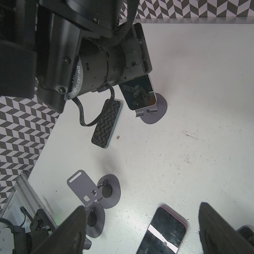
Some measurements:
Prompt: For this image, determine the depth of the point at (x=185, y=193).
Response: Around 294 millimetres.

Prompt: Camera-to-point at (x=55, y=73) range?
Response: Around 131 millimetres.

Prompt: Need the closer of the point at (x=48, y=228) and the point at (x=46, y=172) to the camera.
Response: The point at (x=48, y=228).

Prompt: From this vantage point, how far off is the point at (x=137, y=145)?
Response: Around 390 millimetres.

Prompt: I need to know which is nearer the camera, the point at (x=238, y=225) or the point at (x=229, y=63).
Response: The point at (x=238, y=225).

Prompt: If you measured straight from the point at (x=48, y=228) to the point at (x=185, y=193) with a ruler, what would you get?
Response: Around 438 millimetres.

